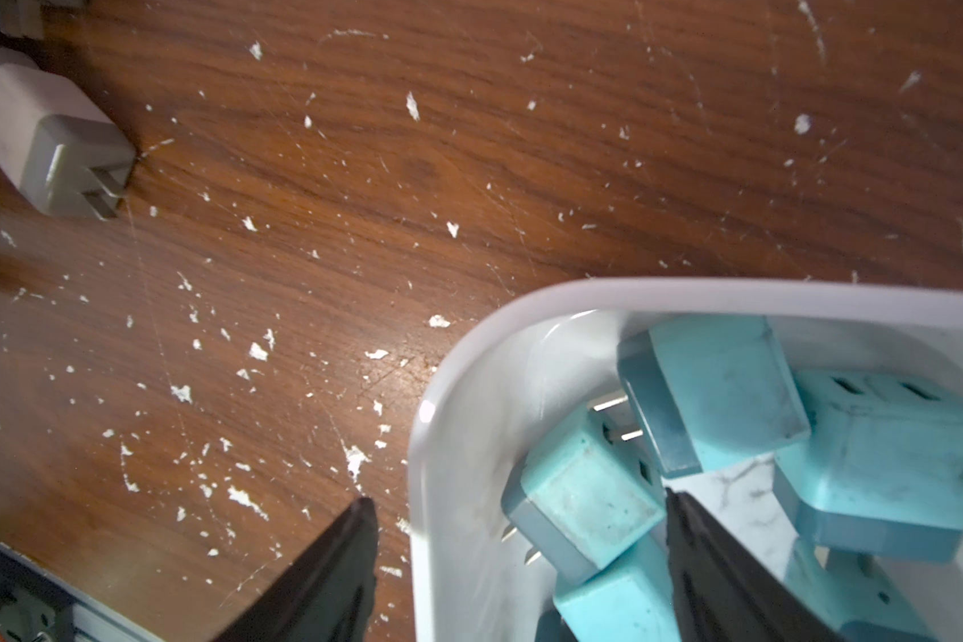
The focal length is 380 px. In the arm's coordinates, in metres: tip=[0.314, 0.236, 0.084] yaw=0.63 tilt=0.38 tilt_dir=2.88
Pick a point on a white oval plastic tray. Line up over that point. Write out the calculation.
White oval plastic tray: at (543, 370)
Going straight down, the gripper lands at: (538, 410)
Offset right in the image ≈ 0.000 m
Offset up in the image ≈ 0.016 m
Image right, in the arm's axes = (cos(yaw), sin(yaw)) = (cos(0.63), sin(0.63)) = (0.808, 0.589)
Image up, in the arm's axes = (-sin(yaw), cos(yaw)) = (-0.589, 0.808)
Move = offset right × image right + offset up × image up = 0.000 × (0.808, 0.589) + 0.016 × (-0.589, 0.808) = (-0.009, 0.013) m
Goal = tip + move = (0.314, 0.236) + (-0.009, 0.013) = (0.305, 0.249) m
Distance to move = √((-0.009)² + 0.013²) = 0.016 m
Lined up to begin with (within 0.02 m)? 0.016 < 0.02, so yes
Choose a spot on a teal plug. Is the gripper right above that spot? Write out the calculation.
Teal plug: at (872, 487)
Going straight down, the gripper lands at: (538, 410)
Offset right in the image ≈ 0.098 m
Offset up in the image ≈ 0.000 m
Image right, in the arm's axes = (cos(yaw), sin(yaw)) = (cos(0.63), sin(0.63)) = (0.808, 0.589)
Image up, in the arm's axes = (-sin(yaw), cos(yaw)) = (-0.589, 0.808)
Move = offset right × image right + offset up × image up = 0.098 × (0.808, 0.589) + 0.000 × (-0.589, 0.808) = (0.079, 0.058) m
Goal = tip + move = (0.314, 0.236) + (0.079, 0.058) = (0.393, 0.294) m
Distance to move = √(0.079² + 0.058²) = 0.098 m
Lined up (within 0.02 m)? 0.098 ≥ 0.02, so no
